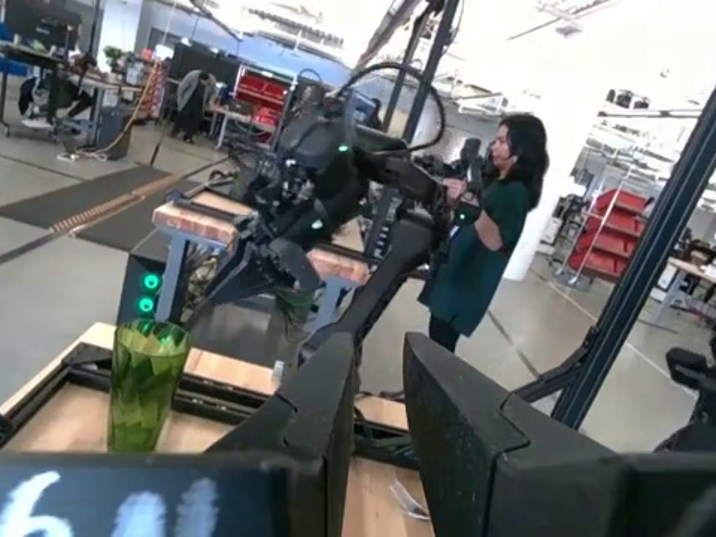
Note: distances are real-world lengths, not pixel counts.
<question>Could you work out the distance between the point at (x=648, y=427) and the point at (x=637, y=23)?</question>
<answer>Straight line: 3807 millimeters.</answer>
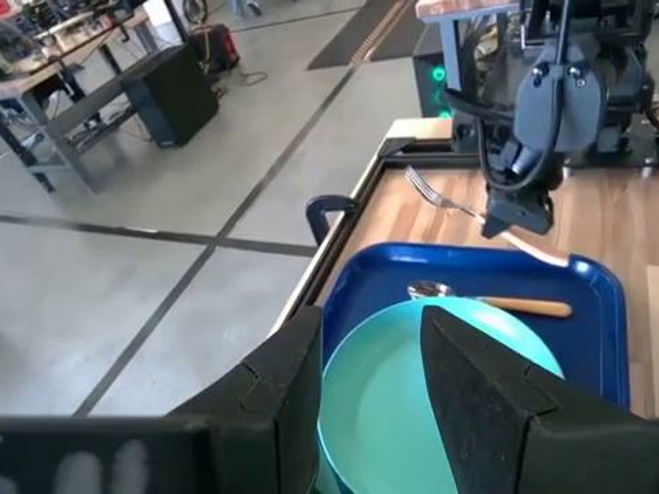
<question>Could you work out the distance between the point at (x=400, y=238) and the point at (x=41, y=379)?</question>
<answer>Straight line: 2035 millimeters.</answer>
